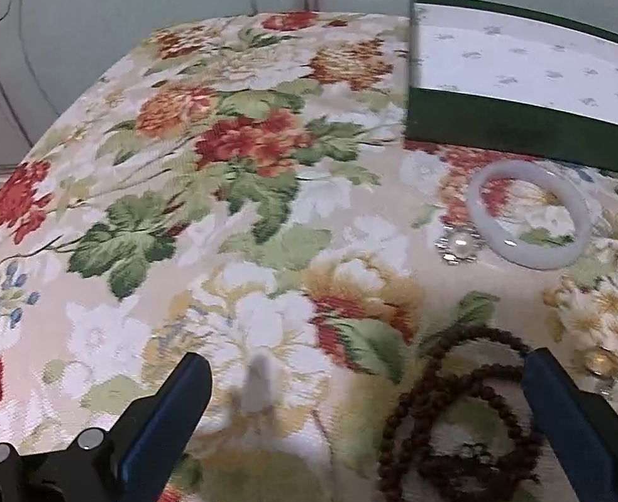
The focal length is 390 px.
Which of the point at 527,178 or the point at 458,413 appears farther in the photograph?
the point at 527,178

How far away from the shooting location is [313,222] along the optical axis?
0.601 feet

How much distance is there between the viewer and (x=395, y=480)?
0.361 feet

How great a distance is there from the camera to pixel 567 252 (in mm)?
148

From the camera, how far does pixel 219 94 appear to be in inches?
10.39

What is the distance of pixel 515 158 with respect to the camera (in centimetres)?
19.9

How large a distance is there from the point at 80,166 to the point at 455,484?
290 millimetres

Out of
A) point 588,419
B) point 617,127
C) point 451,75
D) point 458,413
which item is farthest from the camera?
point 451,75

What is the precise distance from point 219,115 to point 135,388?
18.4 centimetres

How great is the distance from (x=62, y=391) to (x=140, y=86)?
265mm

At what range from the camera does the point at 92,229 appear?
7.94 inches

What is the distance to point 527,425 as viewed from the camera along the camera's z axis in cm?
11.4

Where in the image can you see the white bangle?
[530, 217]

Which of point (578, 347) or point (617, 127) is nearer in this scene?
point (578, 347)

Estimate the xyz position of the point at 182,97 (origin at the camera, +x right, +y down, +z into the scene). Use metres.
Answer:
(-0.101, -0.118, 0.272)

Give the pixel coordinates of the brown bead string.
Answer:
(457, 430)

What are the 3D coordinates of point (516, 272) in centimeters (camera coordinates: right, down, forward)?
(9.2, 1.0, 15.3)

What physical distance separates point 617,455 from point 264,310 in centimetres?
13.4

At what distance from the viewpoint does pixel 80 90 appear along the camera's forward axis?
0.57 m
